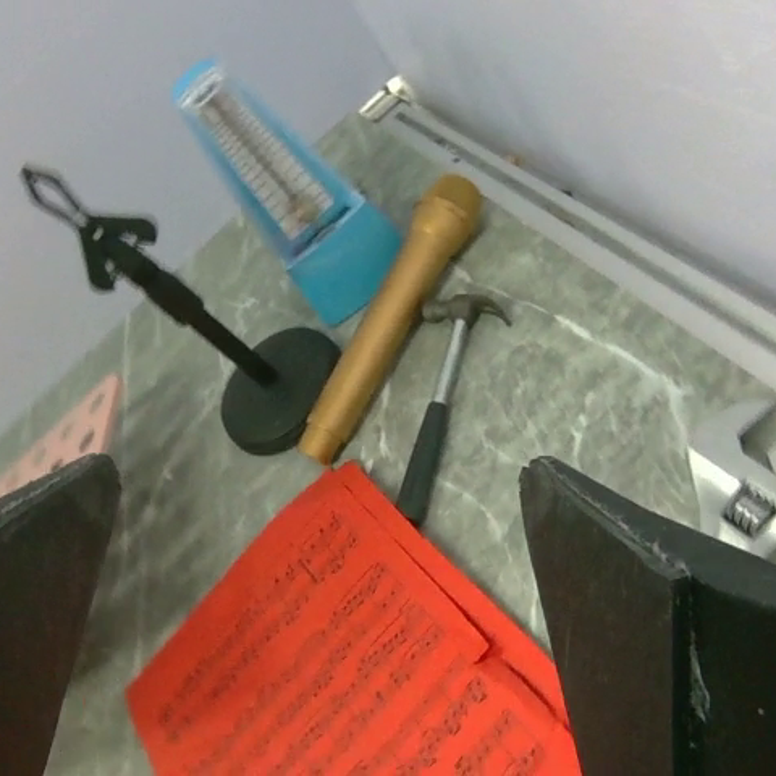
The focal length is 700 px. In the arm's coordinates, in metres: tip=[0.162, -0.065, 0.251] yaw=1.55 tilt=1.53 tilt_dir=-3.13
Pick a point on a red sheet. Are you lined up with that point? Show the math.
Red sheet: pixel (343, 666)
Spot straight below the gripper: (640, 704)
Offset right in the image ≈ -0.155 m
Offset up in the image ≈ 0.038 m
Image right, in the arm's axes = (cos(yaw), sin(yaw)) = (cos(1.55), sin(1.55)) = (0.021, 1.000)
Image up, in the arm's axes = (-sin(yaw), cos(yaw)) = (-1.000, 0.021)
Move = offset right × image right + offset up × image up = -0.155 × (0.021, 1.000) + 0.038 × (-1.000, 0.021) = (-0.041, -0.154) m
New position = tip + move = (0.162, -0.065) + (-0.041, -0.154) = (0.121, -0.219) m
Length of the move = √((-0.041)² + (-0.154)²) = 0.159 m
Lined up (within 0.02 m)? 0.159 ≥ 0.02, so no
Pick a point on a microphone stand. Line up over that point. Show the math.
Microphone stand: pixel (286, 367)
Spot straight below the gripper: (640, 704)
Offset right in the image ≈ -0.195 m
Offset up in the image ≈ 0.261 m
Image right, in the arm's axes = (cos(yaw), sin(yaw)) = (cos(1.55), sin(1.55)) = (0.021, 1.000)
Image up, in the arm's axes = (-sin(yaw), cos(yaw)) = (-1.000, 0.021)
Move = offset right × image right + offset up × image up = -0.195 × (0.021, 1.000) + 0.261 × (-1.000, 0.021) = (-0.265, -0.190) m
New position = tip + move = (0.162, -0.065) + (-0.265, -0.190) = (-0.103, -0.255) m
Length of the move = √((-0.265)² + (-0.190)²) = 0.326 m
Lined up to begin with (within 0.02 m)? 0.326 ≥ 0.02, so no
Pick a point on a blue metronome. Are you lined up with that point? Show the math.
Blue metronome: pixel (328, 233)
Spot straight below the gripper: (640, 704)
Offset right in the image ≈ -0.127 m
Offset up in the image ≈ 0.327 m
Image right, in the arm's axes = (cos(yaw), sin(yaw)) = (cos(1.55), sin(1.55)) = (0.021, 1.000)
Image up, in the arm's axes = (-sin(yaw), cos(yaw)) = (-1.000, 0.021)
Move = offset right × image right + offset up × image up = -0.127 × (0.021, 1.000) + 0.327 × (-1.000, 0.021) = (-0.330, -0.120) m
New position = tip + move = (0.162, -0.065) + (-0.330, -0.120) = (-0.168, -0.185) m
Length of the move = √((-0.330)² + (-0.120)²) = 0.351 m
Lined up (within 0.02 m)? 0.351 ≥ 0.02, so no
